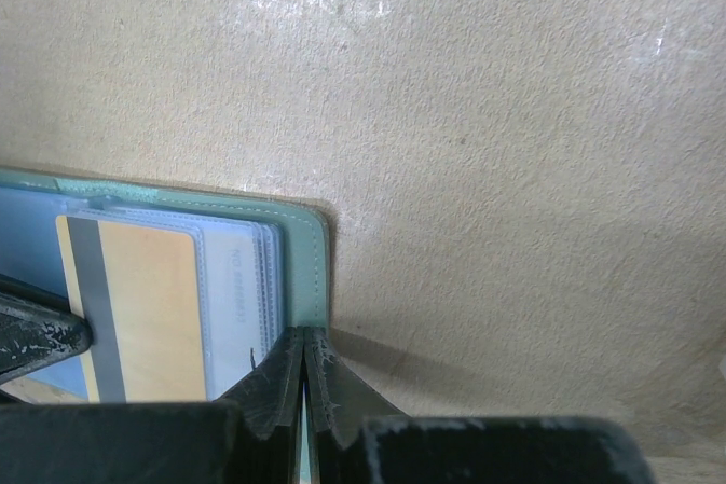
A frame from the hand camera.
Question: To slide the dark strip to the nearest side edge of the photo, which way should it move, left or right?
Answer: left

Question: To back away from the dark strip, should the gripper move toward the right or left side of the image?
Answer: right

